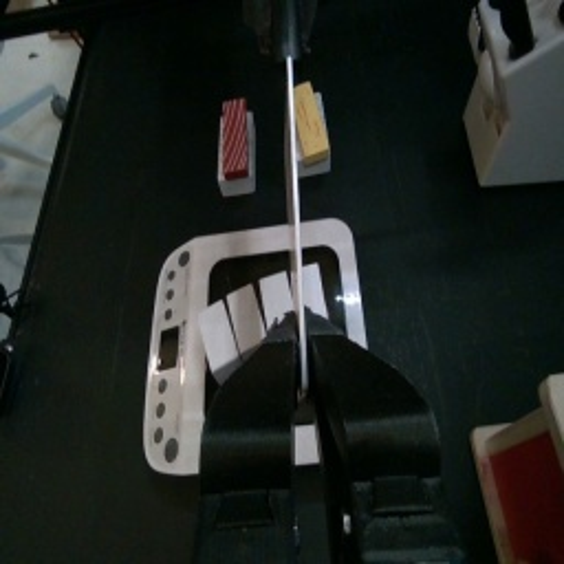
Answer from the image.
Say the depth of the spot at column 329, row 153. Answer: 36 cm.
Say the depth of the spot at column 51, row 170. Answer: 44 cm.
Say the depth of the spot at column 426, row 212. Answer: 35 cm.
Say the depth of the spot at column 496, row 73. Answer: 27 cm.
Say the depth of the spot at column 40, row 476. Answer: 30 cm.
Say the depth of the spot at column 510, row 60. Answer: 26 cm.
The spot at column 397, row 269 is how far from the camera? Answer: 33 cm.
